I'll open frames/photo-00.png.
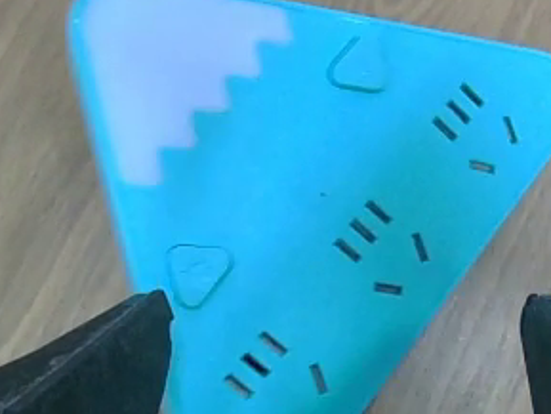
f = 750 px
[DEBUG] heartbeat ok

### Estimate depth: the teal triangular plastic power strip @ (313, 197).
Close to 0.182 m.

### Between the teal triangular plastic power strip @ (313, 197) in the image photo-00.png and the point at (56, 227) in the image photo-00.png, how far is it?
Close to 0.079 m.

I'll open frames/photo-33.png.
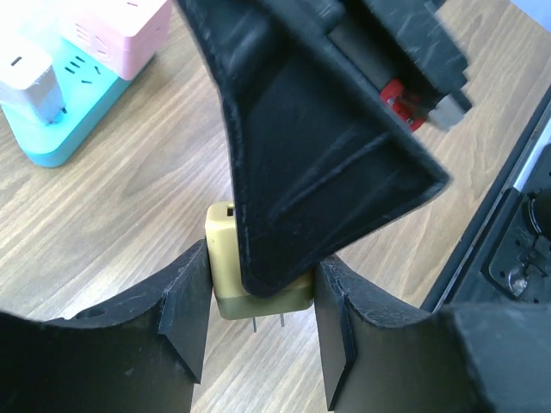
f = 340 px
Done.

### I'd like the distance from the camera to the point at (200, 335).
0.125 m, roughly.

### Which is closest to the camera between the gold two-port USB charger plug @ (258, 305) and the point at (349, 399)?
The point at (349, 399), it seems.

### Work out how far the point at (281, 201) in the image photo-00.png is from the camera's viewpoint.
Somewhere near 0.181 m.

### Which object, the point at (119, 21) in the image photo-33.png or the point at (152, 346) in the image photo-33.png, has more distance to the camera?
The point at (119, 21) in the image photo-33.png is the farther one.

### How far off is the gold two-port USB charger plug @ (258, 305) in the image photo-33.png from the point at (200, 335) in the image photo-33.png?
Roughly 0.025 m in a straight line.

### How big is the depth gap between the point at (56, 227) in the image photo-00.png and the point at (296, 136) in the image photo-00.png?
Estimated 0.035 m.

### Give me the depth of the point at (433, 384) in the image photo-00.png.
It's about 0.212 m away.

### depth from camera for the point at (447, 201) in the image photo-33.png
Close to 0.334 m.

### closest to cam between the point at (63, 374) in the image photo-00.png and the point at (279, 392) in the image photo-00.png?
The point at (63, 374) in the image photo-00.png is nearer.

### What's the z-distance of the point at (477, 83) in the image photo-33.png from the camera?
0.391 m from the camera.

